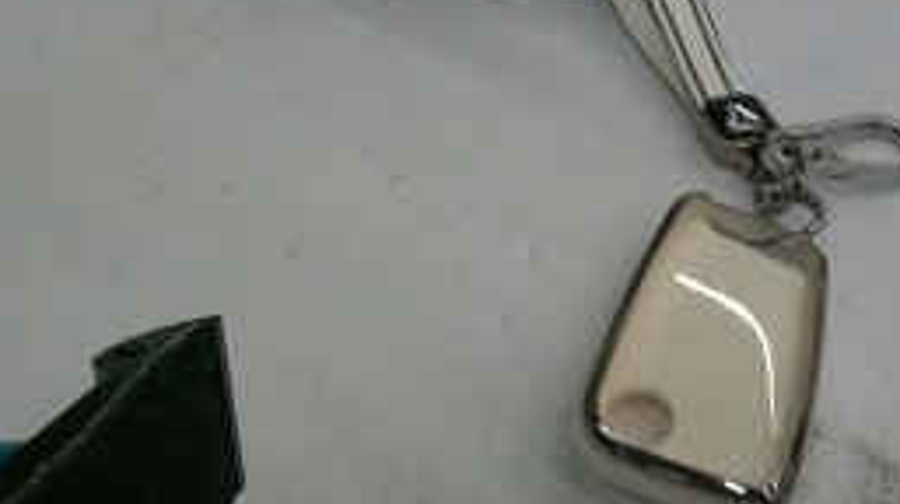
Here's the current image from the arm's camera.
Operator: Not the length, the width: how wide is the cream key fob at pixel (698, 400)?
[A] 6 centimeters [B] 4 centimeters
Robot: [B] 4 centimeters
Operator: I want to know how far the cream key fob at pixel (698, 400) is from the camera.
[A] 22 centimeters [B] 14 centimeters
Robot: [B] 14 centimeters
